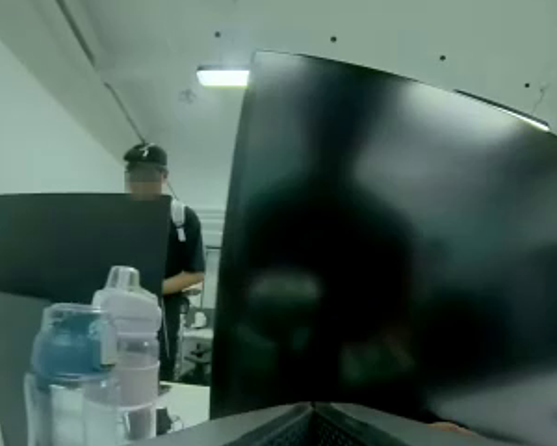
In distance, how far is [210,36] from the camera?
8.193ft

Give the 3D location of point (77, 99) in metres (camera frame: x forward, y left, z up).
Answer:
(2.500, 2.030, 1.287)

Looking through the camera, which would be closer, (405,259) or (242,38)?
(405,259)

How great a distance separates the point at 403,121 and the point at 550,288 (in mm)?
221

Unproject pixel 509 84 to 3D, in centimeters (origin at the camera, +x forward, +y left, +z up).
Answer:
(232.6, -239.1, 158.0)

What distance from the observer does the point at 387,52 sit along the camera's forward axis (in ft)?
7.96

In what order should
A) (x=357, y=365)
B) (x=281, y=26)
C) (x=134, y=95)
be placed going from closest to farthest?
(x=357, y=365)
(x=281, y=26)
(x=134, y=95)

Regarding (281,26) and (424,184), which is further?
(281,26)

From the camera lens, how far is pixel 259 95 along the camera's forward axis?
20.5 cm

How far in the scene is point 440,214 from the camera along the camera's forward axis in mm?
200

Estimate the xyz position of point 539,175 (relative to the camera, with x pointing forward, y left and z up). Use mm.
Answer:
(216, -258, 57)

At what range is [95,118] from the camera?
2826mm

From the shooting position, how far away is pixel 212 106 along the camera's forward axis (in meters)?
3.33

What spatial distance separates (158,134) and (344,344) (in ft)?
14.09

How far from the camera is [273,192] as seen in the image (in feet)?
0.63

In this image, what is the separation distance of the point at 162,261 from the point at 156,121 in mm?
3741

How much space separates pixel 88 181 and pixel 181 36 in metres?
1.65

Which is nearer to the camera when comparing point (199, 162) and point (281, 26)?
point (281, 26)

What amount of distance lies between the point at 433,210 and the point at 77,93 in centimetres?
340.1

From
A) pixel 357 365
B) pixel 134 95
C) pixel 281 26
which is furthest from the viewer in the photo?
pixel 134 95

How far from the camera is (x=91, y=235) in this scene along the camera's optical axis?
0.50 m

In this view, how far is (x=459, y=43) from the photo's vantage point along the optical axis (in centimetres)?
213.5

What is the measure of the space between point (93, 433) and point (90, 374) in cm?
5.2
